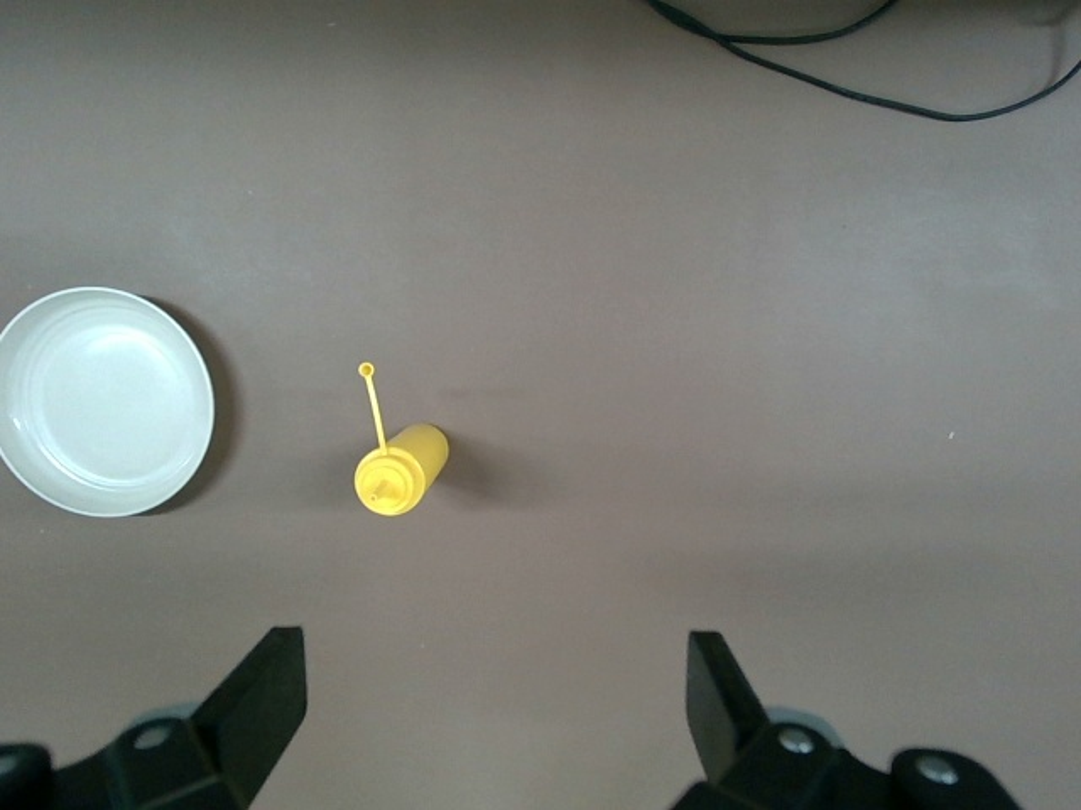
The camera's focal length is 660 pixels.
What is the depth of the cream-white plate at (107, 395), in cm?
57.8
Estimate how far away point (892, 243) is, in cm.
55.8
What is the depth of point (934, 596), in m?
0.589
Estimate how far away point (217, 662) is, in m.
0.605
